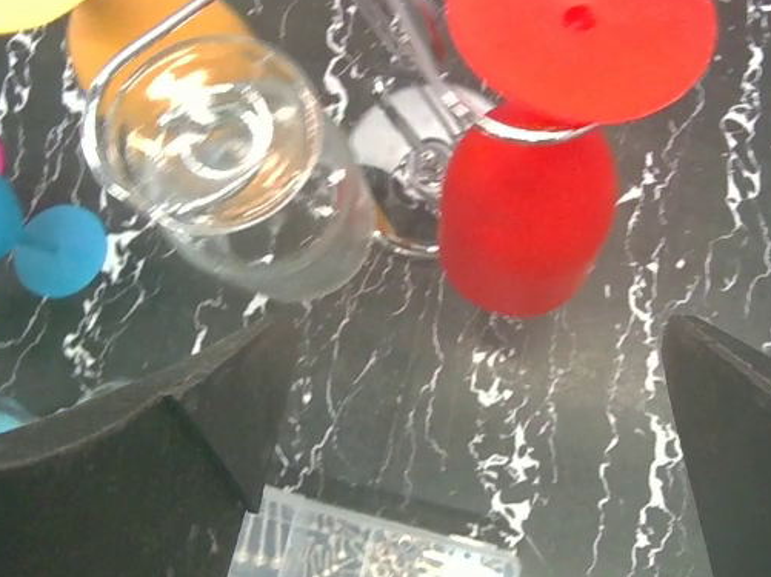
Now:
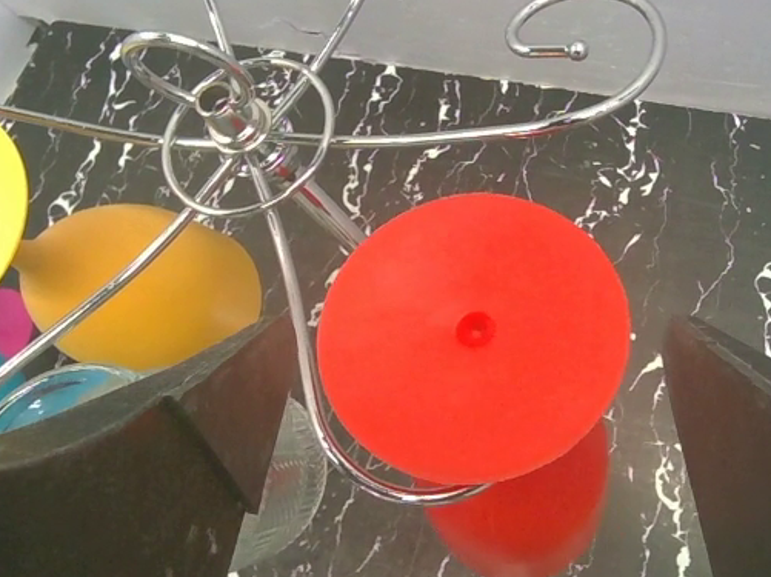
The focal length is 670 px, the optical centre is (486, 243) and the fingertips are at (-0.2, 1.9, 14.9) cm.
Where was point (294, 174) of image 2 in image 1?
out of view
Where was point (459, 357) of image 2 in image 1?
[563, 35]
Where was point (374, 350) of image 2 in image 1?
[492, 22]
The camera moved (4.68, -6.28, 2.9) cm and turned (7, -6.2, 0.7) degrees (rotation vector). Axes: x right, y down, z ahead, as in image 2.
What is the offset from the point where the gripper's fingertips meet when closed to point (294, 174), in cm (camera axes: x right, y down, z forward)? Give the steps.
Same point in image 1: out of view, so can't triangulate
Depth: about 21.9 cm
Right of the camera = (x - centre x) * depth / focal length = (294 - 486) * 21.9 / 670 = -6.3 cm
Down from the camera = (y - centre y) * depth / focal length = (174 - 243) * 21.9 / 670 = -2.3 cm
Offset = (right, down, depth) - fingertips = (-6.3, -2.3, 21.9) - (-0.2, 1.9, 14.9) = (-6.1, -4.2, 7.0) cm
Would the fingertips close on that exact spot? no
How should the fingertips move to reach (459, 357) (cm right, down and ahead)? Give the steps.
Same point in image 1: (563, 35)
Lens distortion: small
Without the rotation = (563, 35) rotated by (-7, 6.2, -0.7) degrees = (632, 118)
Parallax in y = 118 - 357 = -239 px
Pixels from centre = 118 - 243 = -125 px
Depth = (focal length * move down - pixels from centre * move ahead) / parallax = (670 * (-6.28) - (-125) * 2.9) / (-239) = (-4207.6 - (-362.5)) / (-239) = -3845.1 / (-239) = 16.1 cm
Right of the camera = (x - centre x) * depth / focal length = (459 - 486) * 16.1 / 670 = -0.6 cm
Down from the camera = (y - centre y) * depth / focal length = (357 - 243) * 16.1 / 670 = 2.7 cm
Offset = (right, down, depth) - fingertips = (-0.6, 2.7, 16.1) - (-0.2, 1.9, 14.9) = (-0.4, 0.8, 1.2) cm
Would the fingertips close on that exact spot? maybe
